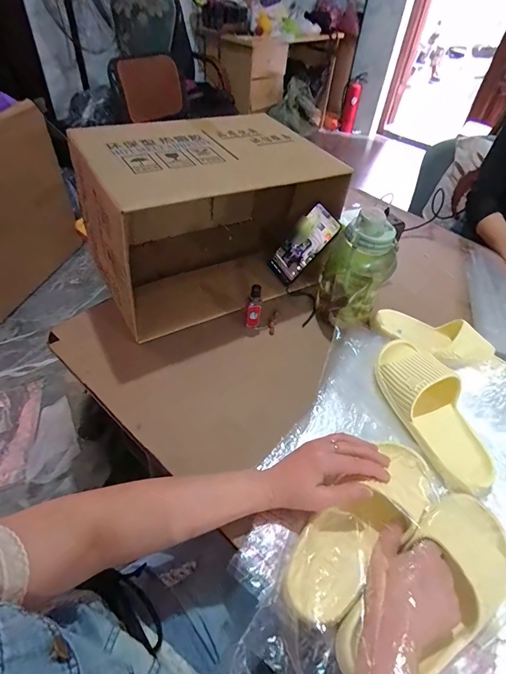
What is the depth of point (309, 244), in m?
0.696
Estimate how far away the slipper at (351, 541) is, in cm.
42.8
